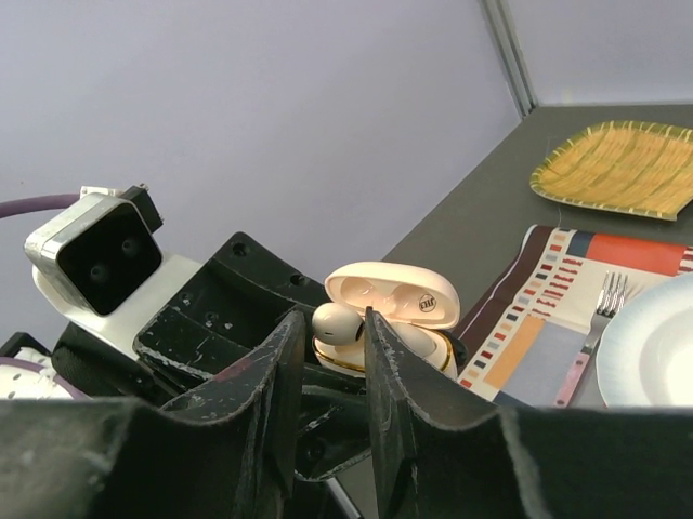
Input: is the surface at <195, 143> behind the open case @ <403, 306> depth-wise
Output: Yep
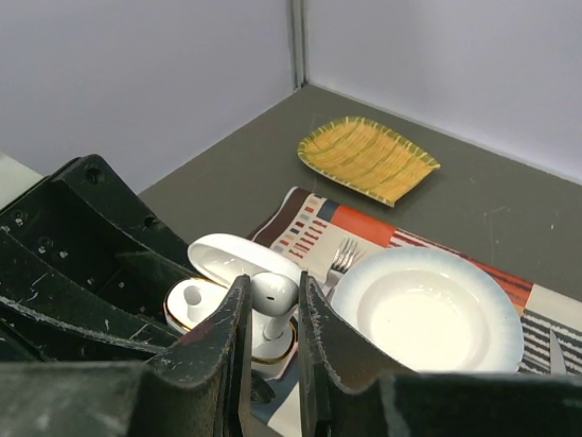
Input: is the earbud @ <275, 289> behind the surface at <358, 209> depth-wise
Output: Nope
